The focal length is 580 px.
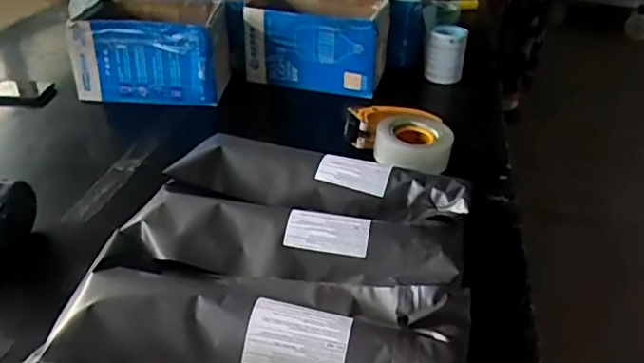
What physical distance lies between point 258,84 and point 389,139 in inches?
16.89

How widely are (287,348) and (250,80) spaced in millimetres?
834

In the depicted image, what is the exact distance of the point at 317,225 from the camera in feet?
2.41

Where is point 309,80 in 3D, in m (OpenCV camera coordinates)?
(-0.028, -0.220, 1.273)

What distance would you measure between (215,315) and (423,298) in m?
0.22

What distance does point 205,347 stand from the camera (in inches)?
23.33

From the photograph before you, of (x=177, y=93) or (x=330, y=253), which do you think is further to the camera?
(x=177, y=93)

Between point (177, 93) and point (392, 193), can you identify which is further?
point (177, 93)

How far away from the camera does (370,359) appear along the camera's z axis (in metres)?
0.57

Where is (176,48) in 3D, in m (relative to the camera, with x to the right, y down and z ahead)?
(-0.282, -0.256, 1.129)

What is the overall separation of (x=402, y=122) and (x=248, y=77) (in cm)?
43.3

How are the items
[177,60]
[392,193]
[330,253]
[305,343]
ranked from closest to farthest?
[305,343] < [330,253] < [392,193] < [177,60]

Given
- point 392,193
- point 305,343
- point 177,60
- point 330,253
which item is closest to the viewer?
point 305,343

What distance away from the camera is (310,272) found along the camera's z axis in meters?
0.71

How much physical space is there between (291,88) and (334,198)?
0.49 meters

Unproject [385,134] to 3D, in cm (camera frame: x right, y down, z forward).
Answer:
(10.8, -8.1, 100.0)

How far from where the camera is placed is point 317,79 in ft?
4.15

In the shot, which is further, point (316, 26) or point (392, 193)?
point (316, 26)

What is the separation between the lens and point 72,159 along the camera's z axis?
1.09 meters

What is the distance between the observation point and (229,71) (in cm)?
128.1

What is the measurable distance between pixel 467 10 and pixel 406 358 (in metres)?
1.64

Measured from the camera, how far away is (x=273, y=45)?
49.68 inches

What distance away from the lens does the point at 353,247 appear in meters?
0.72
